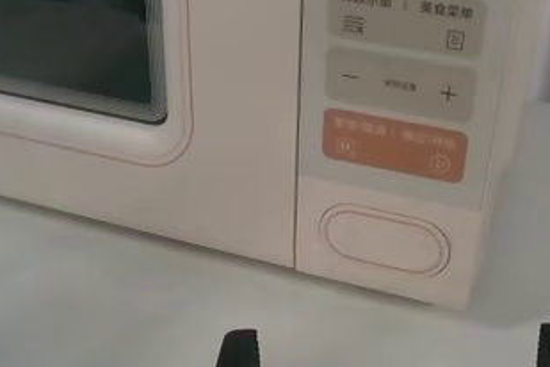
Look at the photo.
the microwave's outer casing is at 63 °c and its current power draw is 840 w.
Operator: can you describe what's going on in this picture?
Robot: a pale pinkish microwave sits on a light, plain surface, with part of its dark door window showing at the upper left. its control panel on the right has grey and orange touch areas with chinese labels, and a rounded oval button below. the dark tips of a gripper poke in at the bottom and right edges.
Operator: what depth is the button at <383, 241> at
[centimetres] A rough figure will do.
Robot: 30
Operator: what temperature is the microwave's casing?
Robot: the microwave's casing is at 63 °c.
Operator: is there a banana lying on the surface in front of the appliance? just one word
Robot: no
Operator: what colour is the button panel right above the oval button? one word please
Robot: orange
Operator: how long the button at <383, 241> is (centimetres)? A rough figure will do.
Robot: 6
